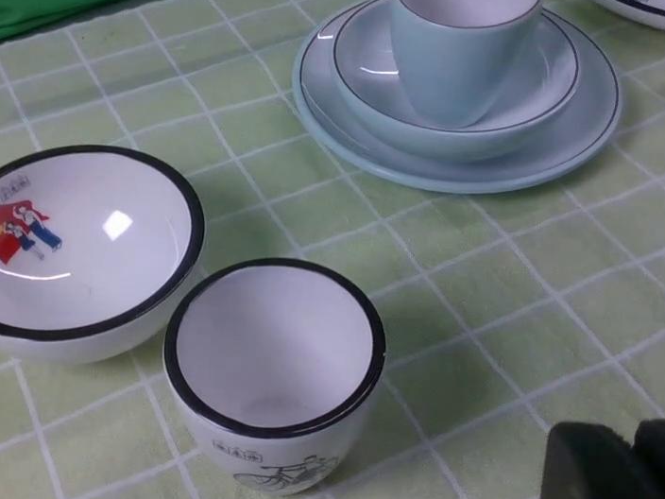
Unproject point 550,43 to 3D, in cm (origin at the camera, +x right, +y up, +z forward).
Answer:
(11.3, 10.7, 45.5)

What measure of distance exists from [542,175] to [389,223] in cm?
7.9

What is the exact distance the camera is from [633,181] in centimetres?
45.5

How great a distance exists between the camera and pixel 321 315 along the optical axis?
0.317 metres

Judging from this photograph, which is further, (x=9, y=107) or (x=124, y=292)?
(x=9, y=107)

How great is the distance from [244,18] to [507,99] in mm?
190

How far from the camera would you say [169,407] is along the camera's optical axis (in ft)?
1.166

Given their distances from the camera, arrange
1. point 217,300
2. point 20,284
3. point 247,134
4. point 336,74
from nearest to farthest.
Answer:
1. point 217,300
2. point 20,284
3. point 336,74
4. point 247,134

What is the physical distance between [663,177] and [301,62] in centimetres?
20.4

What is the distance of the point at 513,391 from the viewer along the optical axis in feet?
1.207

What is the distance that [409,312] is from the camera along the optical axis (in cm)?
39.4

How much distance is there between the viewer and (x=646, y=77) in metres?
0.513

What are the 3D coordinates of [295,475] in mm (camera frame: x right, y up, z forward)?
(-13, -78, 291)

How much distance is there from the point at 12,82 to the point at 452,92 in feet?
0.842

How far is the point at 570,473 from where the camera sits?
0.106 metres

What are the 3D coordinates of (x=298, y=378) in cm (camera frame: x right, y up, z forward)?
(-1.4, -5.1, 33.5)

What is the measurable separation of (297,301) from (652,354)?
0.168 meters

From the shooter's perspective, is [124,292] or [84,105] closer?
[124,292]

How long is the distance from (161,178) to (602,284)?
21.0 centimetres

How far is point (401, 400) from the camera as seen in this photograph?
363 mm

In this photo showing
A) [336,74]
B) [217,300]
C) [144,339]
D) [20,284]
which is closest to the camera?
[217,300]

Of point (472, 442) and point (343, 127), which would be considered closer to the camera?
point (472, 442)

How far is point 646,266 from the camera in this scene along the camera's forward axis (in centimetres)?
41.7
